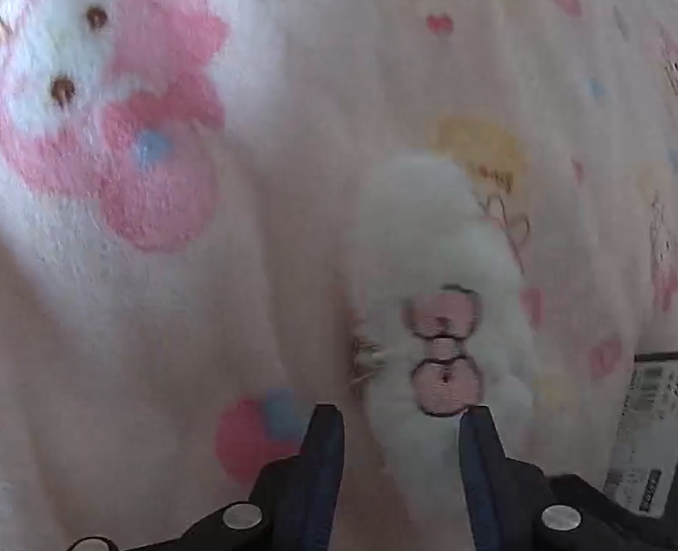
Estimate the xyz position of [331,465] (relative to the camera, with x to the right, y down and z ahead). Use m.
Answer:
(-0.002, 0.038, 0.096)

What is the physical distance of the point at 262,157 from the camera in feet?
0.421

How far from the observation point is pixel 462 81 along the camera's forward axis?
0.577 ft

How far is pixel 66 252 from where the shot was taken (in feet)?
0.328

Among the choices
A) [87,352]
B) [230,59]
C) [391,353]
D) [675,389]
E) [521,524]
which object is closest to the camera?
[521,524]

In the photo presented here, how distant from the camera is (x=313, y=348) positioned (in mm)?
135

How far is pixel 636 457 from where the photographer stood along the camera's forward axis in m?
0.233

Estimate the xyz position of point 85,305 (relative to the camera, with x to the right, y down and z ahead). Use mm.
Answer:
(-56, 6, 102)

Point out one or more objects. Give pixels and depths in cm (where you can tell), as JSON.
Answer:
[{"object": "pink bow", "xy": [441, 298]}, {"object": "pink cartoon-print blanket", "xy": [85, 216], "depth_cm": 10.2}]

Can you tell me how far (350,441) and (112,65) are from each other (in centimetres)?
11.6

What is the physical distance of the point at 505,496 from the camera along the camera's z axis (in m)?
0.086

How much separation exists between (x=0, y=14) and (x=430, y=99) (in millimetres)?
135

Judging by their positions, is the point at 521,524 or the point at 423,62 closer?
the point at 521,524

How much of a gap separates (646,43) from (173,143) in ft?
1.277

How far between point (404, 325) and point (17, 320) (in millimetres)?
105

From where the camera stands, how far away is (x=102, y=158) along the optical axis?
0.104 meters

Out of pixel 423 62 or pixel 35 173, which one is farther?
pixel 423 62

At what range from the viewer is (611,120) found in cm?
25.6
